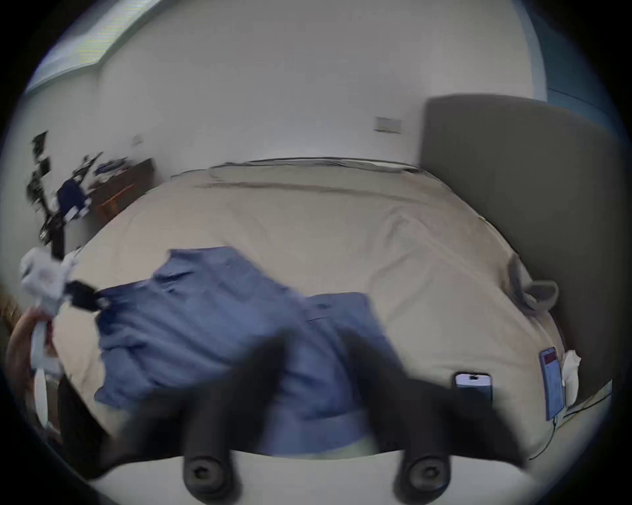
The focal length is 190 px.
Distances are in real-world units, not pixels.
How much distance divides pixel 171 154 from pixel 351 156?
4.735 ft

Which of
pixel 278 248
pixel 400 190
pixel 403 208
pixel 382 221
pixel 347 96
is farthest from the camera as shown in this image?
pixel 347 96

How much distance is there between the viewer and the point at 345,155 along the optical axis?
1.173m

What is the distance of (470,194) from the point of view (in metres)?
0.548

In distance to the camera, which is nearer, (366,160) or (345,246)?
(345,246)

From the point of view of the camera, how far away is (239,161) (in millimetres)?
1196

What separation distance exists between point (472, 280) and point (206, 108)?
5.502ft

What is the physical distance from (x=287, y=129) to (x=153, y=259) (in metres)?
1.107

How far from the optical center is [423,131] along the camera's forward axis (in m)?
0.823

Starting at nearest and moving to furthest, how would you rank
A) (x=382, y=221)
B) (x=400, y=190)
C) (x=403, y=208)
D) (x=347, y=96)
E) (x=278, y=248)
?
(x=278, y=248)
(x=382, y=221)
(x=403, y=208)
(x=400, y=190)
(x=347, y=96)

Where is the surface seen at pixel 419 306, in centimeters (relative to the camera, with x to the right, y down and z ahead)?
(18.4, 9.6, 29.2)

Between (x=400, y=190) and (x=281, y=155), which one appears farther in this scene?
(x=281, y=155)

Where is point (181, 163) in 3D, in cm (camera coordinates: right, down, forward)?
(-110.4, -73.5, 116.8)

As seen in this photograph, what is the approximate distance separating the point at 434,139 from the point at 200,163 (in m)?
1.591

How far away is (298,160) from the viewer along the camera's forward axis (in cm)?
119.4

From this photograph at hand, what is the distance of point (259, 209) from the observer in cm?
58.0

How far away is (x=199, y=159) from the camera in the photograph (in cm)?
116.6

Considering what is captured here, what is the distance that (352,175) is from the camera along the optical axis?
88.4 centimetres

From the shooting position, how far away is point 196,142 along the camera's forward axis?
1072 mm

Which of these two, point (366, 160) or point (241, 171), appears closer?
point (241, 171)

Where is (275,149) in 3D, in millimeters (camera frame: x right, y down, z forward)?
(-281, -718, 1151)

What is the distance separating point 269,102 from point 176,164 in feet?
3.035

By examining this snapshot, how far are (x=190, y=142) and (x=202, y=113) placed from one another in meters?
0.253
